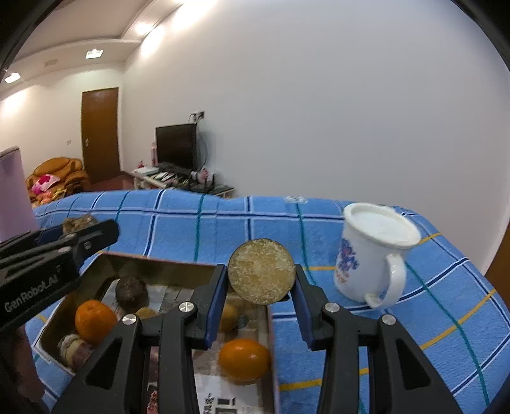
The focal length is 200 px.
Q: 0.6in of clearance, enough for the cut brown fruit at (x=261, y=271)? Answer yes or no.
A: no
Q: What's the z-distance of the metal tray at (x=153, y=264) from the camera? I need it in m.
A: 0.189m
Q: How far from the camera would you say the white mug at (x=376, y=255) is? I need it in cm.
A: 16.6cm
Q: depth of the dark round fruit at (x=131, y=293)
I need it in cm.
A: 16.2cm
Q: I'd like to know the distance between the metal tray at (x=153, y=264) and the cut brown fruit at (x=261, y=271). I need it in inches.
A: 5.8in
